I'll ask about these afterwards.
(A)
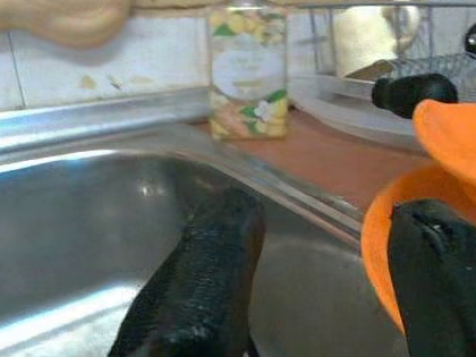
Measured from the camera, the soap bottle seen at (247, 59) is 413 millimeters away.
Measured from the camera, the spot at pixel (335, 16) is 515 millimeters away.
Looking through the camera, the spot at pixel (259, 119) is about 431 millimeters away.
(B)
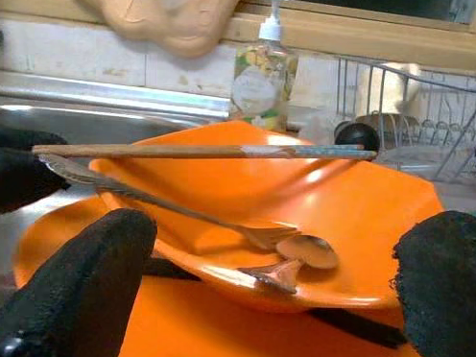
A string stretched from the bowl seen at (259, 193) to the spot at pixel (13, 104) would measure 444 millimeters.
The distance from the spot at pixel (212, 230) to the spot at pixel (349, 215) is 94 millimeters.
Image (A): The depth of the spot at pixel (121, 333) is 65 millimeters.
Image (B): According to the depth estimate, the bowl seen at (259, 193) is 283 millimeters from the camera.
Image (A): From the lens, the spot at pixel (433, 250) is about 73 millimeters away.
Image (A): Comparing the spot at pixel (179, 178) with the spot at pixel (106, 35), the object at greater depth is the spot at pixel (106, 35).
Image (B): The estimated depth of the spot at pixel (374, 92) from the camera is 500 millimeters.
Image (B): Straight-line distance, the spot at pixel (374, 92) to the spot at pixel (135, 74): 372 millimeters.
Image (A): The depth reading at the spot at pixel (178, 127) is 457 millimeters.
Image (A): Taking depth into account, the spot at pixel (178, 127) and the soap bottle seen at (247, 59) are 98 millimeters apart.
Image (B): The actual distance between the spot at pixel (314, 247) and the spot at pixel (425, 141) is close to 355 millimeters.
